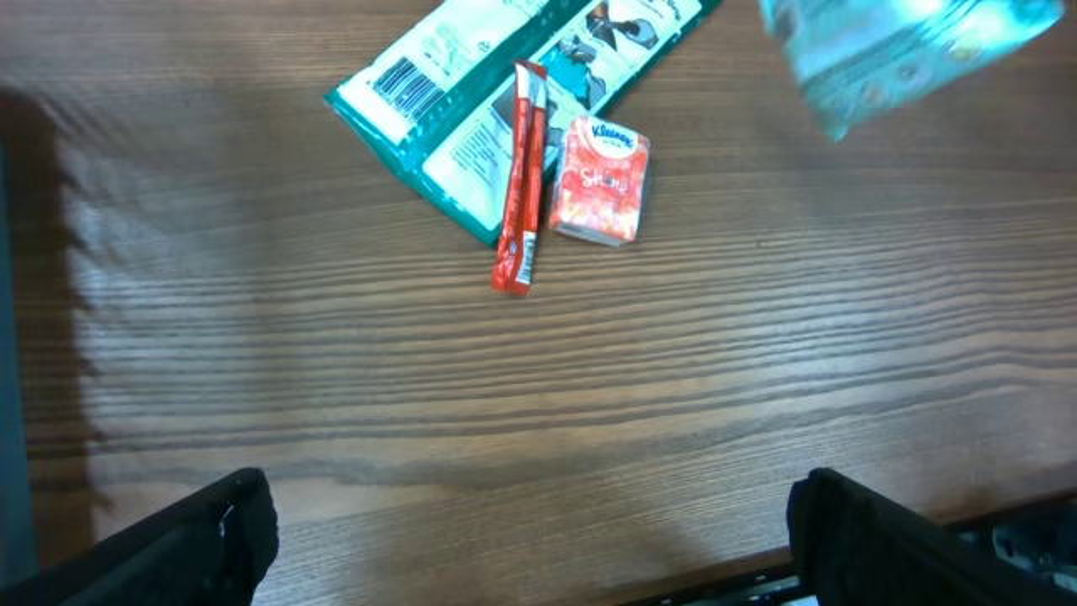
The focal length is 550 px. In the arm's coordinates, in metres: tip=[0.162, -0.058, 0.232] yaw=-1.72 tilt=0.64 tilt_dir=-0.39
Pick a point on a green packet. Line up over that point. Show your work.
Green packet: pixel (424, 103)
Where the gripper would land: (467, 421)
Gap right in the image ≈ -0.033 m
Gap up in the image ≈ 0.198 m
Image right, in the arm's axes = (cos(yaw), sin(yaw)) = (cos(-1.72), sin(-1.72)) = (-0.149, -0.989)
Image up, in the arm's axes = (-sin(yaw), cos(yaw)) = (0.989, -0.149)
Move = gap right * image right + gap up * image up = -0.033 * (-0.149, -0.989) + 0.198 * (0.989, -0.149) = (0.201, 0.003) m
Goal = tip + move = (0.162, -0.058) + (0.201, 0.003) = (0.363, -0.055) m
Distance to move = sqrt(0.201^2 + 0.003^2) = 0.201 m
Lined up already (within 0.02 m)? 0.201 >= 0.02, so no
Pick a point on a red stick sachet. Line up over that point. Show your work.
Red stick sachet: pixel (514, 261)
Where the gripper would land: (467, 421)
Gap right in the image ≈ 0.026 m
Gap up in the image ≈ 0.098 m
Image right, in the arm's axes = (cos(yaw), sin(yaw)) = (cos(-1.72), sin(-1.72)) = (-0.149, -0.989)
Image up, in the arm's axes = (-sin(yaw), cos(yaw)) = (0.989, -0.149)
Move = gap right * image right + gap up * image up = 0.026 * (-0.149, -0.989) + 0.098 * (0.989, -0.149) = (0.093, -0.040) m
Goal = tip + move = (0.162, -0.058) + (0.093, -0.040) = (0.255, -0.098) m
Distance to move = sqrt(0.093^2 + (-0.040)^2) = 0.101 m
Lined up already (within 0.02 m)? 0.101 >= 0.02, so no
